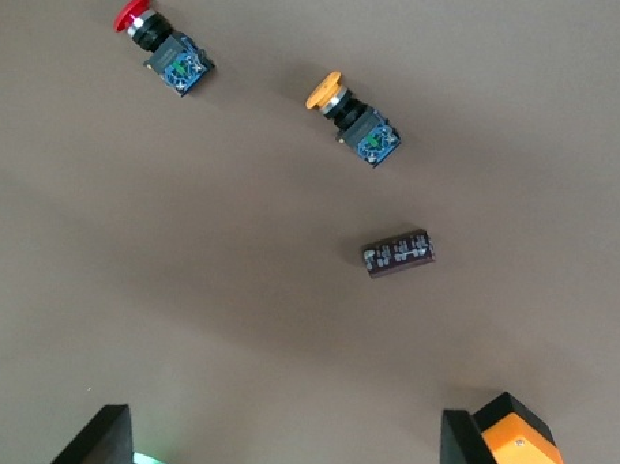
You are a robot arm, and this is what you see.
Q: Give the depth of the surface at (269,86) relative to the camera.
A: About 45.4 cm.
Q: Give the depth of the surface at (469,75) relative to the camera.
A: About 43.0 cm.
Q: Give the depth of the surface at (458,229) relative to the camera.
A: About 48.5 cm.
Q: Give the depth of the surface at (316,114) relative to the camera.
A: About 45.8 cm.
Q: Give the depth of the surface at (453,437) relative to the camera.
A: About 13.2 cm.
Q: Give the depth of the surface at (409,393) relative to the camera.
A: About 56.7 cm.
